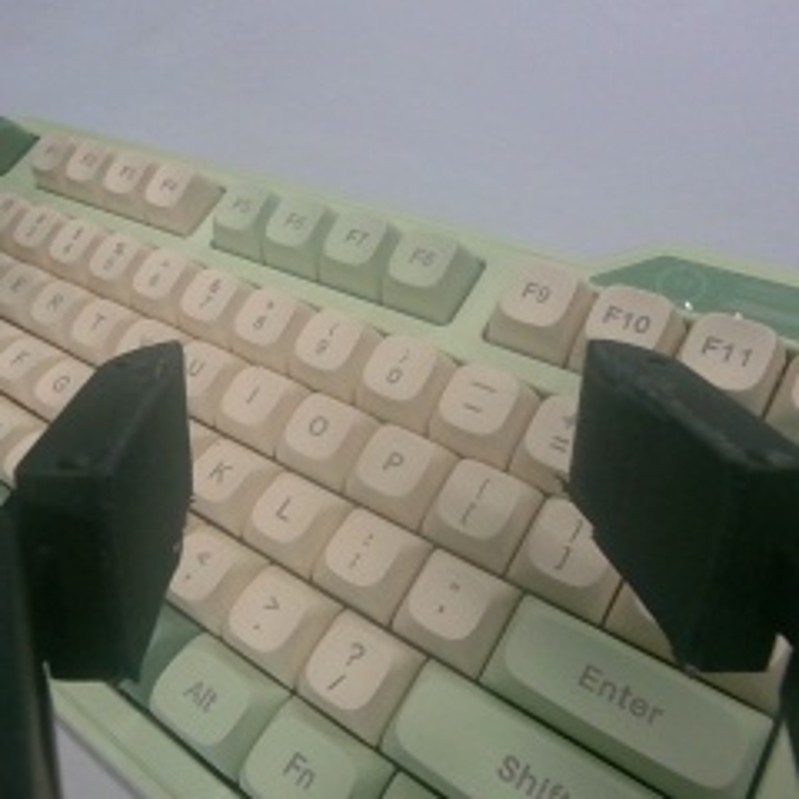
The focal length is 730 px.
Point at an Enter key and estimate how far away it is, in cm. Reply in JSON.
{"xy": [607, 684], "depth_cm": 11.5}
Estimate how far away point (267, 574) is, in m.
0.141
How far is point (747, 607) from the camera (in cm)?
7.3
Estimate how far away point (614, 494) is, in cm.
9.2
